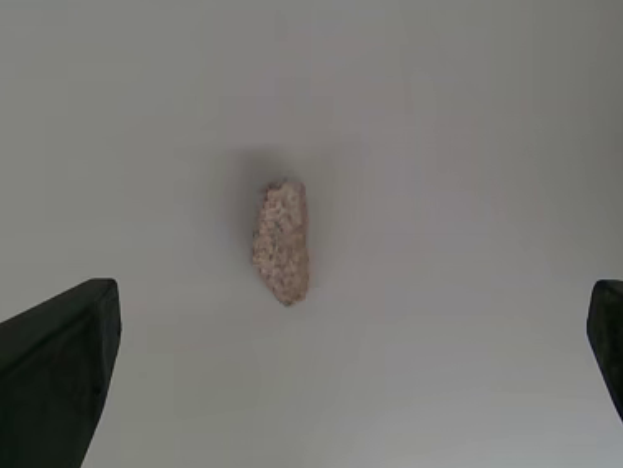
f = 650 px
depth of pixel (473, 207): 14.5 inches
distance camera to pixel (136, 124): 14.1 inches
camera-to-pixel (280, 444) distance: 14.6 inches
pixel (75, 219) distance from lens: 14.2 inches
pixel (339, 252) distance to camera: 14.4 inches
